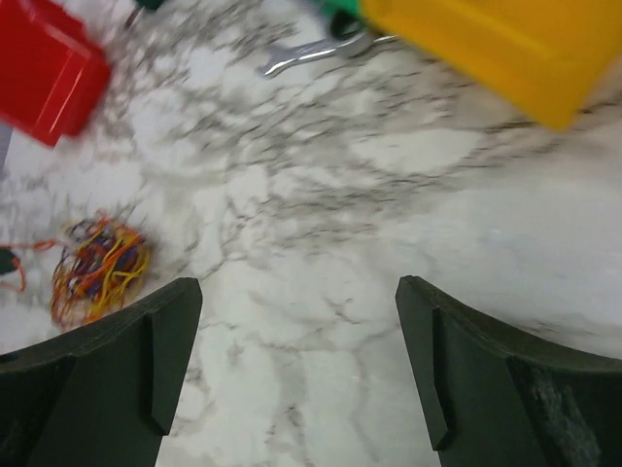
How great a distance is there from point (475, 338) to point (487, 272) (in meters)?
0.108

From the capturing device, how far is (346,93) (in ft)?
0.804

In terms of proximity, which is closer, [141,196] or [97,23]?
[141,196]

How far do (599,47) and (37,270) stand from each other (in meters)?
0.558

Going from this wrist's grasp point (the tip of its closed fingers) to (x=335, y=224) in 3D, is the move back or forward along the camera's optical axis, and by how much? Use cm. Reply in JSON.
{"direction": "forward", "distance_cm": 8.5}

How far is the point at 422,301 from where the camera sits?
0.121 metres

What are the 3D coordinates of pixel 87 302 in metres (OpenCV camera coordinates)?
(-0.199, 0.058, 0.333)

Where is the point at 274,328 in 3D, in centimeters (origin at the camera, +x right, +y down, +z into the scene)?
(-2.5, 6.0, 24.8)

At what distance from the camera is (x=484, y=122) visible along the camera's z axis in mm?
194

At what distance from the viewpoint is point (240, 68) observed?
0.307 m

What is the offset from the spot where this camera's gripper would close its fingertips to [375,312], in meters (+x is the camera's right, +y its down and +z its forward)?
(0.040, 0.023, 0.062)

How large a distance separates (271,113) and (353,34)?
0.081 m

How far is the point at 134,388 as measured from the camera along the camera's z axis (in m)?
0.096

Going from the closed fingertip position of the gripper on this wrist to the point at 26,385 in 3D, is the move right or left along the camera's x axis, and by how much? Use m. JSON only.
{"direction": "left", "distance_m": 0.040}

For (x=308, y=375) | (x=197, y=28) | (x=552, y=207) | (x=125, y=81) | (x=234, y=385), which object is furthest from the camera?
(x=125, y=81)

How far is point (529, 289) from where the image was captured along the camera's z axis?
17.2cm

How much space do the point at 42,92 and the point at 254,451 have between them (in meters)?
0.526

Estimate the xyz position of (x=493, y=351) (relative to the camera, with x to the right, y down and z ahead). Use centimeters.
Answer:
(3.6, 2.3, 7.5)

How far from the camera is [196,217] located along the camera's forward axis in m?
0.309

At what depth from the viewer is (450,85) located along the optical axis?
207 millimetres

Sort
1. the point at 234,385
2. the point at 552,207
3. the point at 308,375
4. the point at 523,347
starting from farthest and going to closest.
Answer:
the point at 234,385
the point at 308,375
the point at 552,207
the point at 523,347

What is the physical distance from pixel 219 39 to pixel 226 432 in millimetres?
314

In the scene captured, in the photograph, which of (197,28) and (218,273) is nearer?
(218,273)

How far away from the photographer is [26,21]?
0.473 metres

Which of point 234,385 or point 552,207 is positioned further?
point 234,385

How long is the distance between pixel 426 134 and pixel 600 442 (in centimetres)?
18.2

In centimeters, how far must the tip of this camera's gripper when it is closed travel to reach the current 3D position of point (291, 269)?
9.9
